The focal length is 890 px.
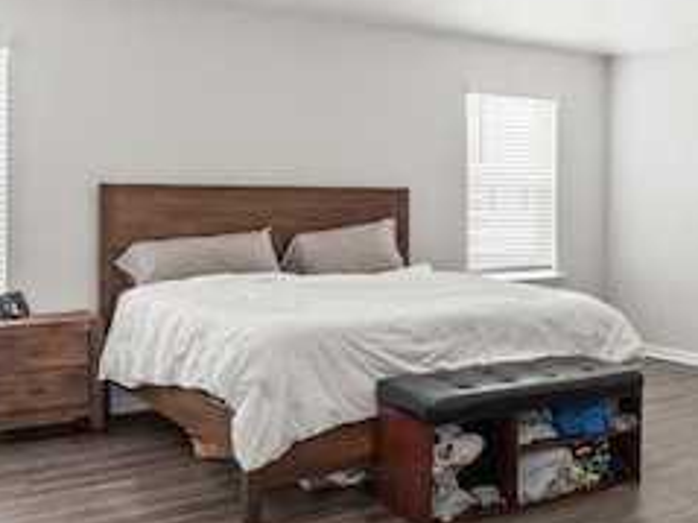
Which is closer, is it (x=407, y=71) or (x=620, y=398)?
(x=620, y=398)

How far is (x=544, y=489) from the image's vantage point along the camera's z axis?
3.44 meters

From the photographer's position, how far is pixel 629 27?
19.1 ft

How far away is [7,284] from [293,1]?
7.31ft

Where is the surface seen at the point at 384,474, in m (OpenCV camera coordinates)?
(0.15, 0.81, 3.49)

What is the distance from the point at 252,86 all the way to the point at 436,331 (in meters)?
2.52

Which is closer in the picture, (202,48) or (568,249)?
(202,48)

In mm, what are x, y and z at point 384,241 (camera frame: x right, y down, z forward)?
(246, -139, 5677)

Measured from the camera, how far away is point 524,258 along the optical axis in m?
6.72

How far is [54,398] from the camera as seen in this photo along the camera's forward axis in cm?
466

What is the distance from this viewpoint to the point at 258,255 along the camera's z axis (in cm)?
527

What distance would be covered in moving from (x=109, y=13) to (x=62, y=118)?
2.13ft

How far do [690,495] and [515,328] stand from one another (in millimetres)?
980

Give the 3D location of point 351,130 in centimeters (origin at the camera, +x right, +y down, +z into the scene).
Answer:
(4, -88, 589)

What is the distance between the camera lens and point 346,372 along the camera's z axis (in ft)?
11.3

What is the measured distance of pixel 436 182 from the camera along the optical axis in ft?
20.5

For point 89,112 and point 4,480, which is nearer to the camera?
point 4,480

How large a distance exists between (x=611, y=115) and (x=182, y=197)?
3585 millimetres

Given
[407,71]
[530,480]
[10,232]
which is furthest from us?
[407,71]

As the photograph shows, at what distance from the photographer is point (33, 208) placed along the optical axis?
5.04 metres

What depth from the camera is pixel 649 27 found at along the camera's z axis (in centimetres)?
578

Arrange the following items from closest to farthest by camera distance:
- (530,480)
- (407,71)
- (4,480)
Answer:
1. (530,480)
2. (4,480)
3. (407,71)

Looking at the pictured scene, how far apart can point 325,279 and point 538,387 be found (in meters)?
1.90
